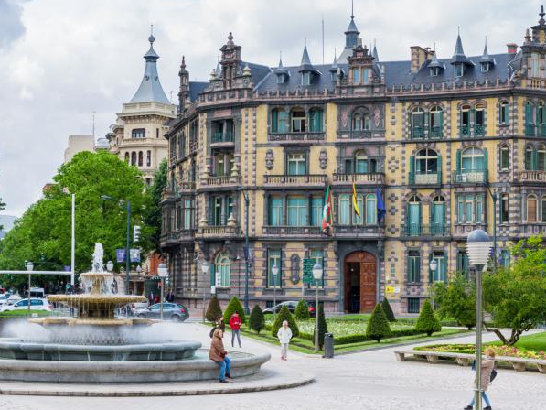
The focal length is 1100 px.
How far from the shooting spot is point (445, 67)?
76302mm

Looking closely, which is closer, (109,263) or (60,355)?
(60,355)

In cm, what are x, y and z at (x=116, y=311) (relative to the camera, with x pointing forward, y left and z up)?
(3662, 523, -356)

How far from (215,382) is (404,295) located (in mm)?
46123

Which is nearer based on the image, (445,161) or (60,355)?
(60,355)

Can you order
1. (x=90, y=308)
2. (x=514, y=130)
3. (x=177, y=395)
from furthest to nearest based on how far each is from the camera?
(x=514, y=130), (x=90, y=308), (x=177, y=395)

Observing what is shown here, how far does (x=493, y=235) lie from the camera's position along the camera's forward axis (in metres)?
70.5

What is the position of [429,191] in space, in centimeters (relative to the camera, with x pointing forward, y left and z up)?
(7365, -1048, 89)

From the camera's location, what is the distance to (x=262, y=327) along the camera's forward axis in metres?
53.7

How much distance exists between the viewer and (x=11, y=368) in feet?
87.8

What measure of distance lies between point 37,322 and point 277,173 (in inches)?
1689

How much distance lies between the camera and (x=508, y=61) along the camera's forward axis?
7471 centimetres

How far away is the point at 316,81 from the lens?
3060 inches

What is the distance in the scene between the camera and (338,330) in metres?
51.7

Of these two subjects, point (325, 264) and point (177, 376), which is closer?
point (177, 376)

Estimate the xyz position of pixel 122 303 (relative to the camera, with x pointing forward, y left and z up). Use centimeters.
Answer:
(3325, 458, -298)

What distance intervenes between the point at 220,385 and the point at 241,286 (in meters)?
47.7

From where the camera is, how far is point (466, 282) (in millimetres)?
41966

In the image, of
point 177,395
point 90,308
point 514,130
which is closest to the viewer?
point 177,395

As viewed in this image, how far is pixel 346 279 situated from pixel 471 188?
10427 mm

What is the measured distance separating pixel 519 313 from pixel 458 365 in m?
3.27

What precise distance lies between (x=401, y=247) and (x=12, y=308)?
85.4 feet

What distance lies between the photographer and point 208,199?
77726 millimetres
